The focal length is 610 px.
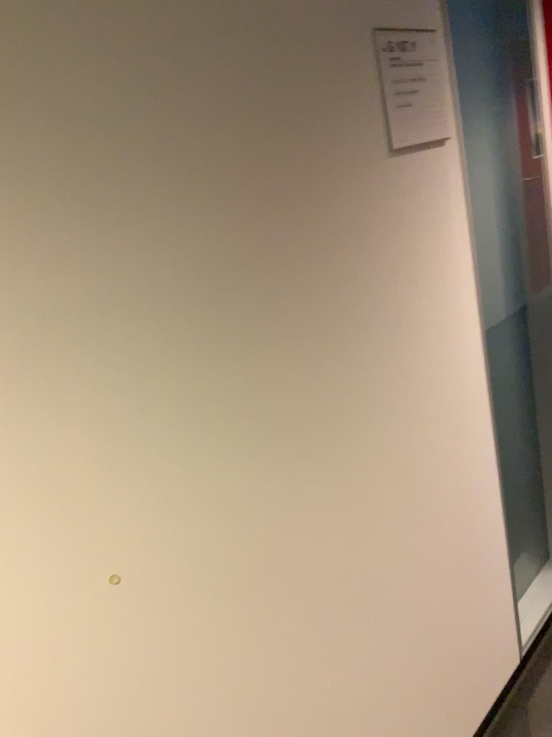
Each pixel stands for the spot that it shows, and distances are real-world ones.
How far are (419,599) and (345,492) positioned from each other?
399 millimetres

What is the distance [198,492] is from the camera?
0.88 meters

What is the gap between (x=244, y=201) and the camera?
0.92 m

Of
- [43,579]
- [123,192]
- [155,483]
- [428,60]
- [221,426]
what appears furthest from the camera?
[428,60]

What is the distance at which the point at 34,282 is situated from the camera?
0.69 m

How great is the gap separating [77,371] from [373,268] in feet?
2.04

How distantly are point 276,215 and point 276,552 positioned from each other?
21.4 inches

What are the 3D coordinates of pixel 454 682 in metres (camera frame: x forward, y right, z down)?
(1.48, 0.43, 0.78)

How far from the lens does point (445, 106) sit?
1.31m

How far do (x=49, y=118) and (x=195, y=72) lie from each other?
0.78 ft

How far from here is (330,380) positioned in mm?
1080

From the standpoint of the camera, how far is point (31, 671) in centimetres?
71

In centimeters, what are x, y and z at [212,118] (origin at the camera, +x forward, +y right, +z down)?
(87, -9, -34)

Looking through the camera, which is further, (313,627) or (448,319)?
(448,319)

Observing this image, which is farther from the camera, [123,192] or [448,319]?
[448,319]

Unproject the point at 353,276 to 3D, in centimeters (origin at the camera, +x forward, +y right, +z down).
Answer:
(111, 14, -15)

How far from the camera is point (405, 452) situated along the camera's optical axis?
1.26 m

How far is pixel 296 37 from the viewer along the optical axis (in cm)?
98

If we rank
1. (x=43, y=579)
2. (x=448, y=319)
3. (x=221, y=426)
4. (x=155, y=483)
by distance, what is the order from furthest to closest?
(x=448, y=319) > (x=221, y=426) > (x=155, y=483) > (x=43, y=579)

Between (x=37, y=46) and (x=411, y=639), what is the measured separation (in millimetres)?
1276

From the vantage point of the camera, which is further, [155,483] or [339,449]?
[339,449]

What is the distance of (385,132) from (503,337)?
0.93 m

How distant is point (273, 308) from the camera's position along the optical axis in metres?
0.97
